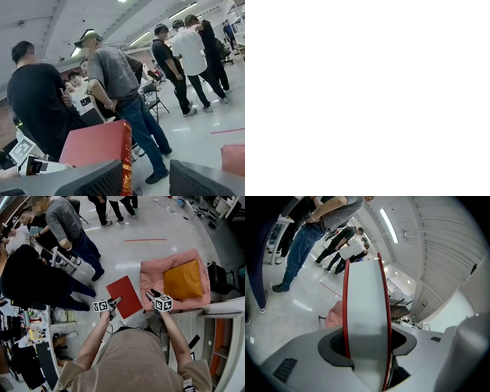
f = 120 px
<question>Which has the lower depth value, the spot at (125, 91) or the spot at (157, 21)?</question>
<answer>spot at (125, 91)</answer>
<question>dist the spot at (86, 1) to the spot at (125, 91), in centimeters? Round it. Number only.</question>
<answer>228</answer>
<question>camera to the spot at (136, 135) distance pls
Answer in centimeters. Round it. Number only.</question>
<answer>105</answer>
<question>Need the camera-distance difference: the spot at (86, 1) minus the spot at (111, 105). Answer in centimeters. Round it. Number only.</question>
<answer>108</answer>
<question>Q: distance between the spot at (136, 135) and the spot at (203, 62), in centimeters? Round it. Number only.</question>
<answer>149</answer>
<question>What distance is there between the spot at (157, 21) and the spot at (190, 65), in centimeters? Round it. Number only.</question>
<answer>358</answer>
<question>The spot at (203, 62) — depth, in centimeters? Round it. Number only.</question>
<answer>150</answer>
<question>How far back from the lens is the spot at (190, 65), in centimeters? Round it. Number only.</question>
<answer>155</answer>
